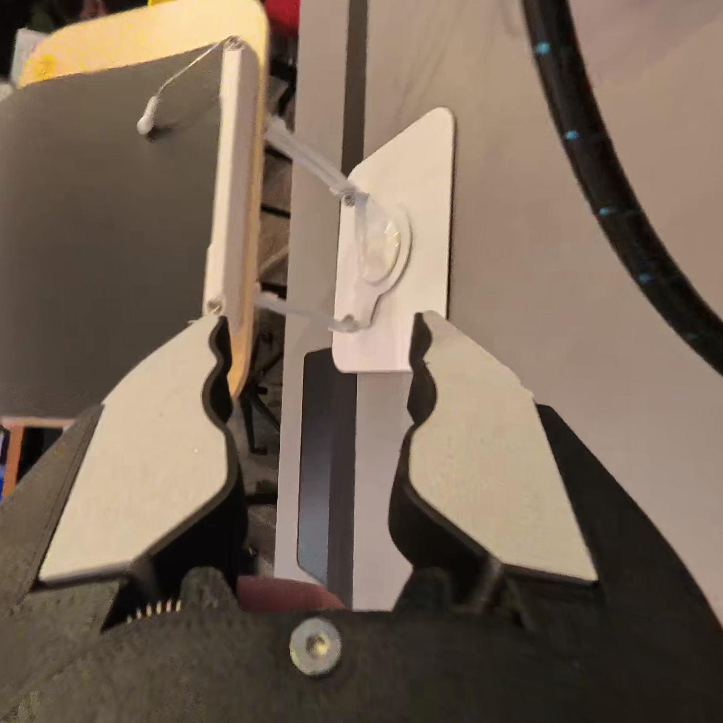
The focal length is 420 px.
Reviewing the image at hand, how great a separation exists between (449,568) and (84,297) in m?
0.328

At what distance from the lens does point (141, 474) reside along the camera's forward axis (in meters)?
0.071

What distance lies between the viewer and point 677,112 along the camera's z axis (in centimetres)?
22.8

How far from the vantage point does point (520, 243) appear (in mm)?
296

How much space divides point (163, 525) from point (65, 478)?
0.071ft

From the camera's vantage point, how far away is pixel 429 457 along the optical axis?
79 mm

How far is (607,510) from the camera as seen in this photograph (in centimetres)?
7.3

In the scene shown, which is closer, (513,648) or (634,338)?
(513,648)

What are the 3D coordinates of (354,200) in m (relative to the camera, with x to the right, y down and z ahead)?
(-0.010, -0.166, 0.434)

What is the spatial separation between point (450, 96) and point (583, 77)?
1.127 ft

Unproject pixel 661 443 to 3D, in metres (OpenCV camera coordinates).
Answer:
(0.142, 0.039, 0.222)

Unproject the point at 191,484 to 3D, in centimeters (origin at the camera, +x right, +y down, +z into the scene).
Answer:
(-3.0, 2.1, 7.0)

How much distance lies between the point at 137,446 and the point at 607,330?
245mm

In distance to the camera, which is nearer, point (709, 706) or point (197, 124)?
point (709, 706)

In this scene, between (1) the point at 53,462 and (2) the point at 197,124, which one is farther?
(2) the point at 197,124

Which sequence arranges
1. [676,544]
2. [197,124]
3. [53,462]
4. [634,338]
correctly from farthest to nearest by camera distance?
[197,124]
[634,338]
[676,544]
[53,462]

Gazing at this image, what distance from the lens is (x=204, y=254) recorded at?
0.279 metres

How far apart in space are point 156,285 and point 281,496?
1.181ft

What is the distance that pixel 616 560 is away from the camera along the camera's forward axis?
66 millimetres

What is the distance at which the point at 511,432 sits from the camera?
86mm

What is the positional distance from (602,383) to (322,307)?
0.329m

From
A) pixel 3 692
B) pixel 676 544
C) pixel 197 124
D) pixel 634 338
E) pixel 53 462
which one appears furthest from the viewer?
pixel 197 124

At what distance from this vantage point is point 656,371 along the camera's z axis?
8.90 inches
